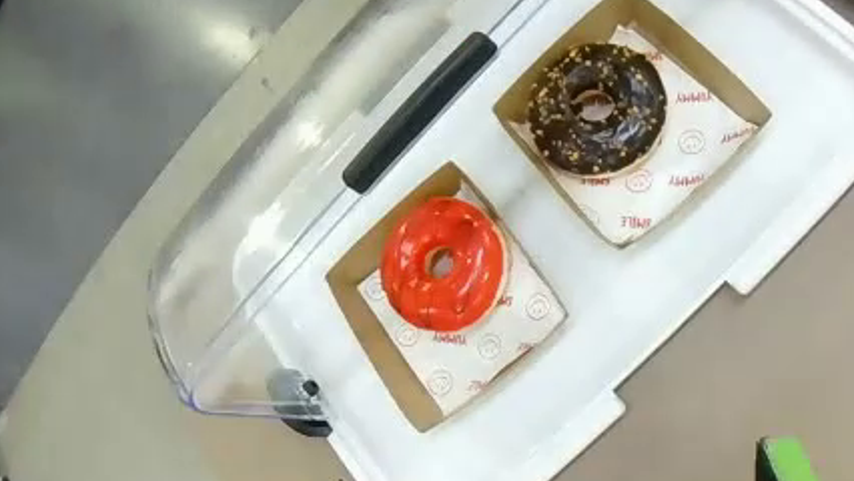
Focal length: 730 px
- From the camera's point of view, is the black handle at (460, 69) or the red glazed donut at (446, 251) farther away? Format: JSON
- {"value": "red glazed donut"}
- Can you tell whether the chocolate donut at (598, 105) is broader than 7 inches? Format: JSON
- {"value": false}
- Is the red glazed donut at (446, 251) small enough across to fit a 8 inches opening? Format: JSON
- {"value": true}
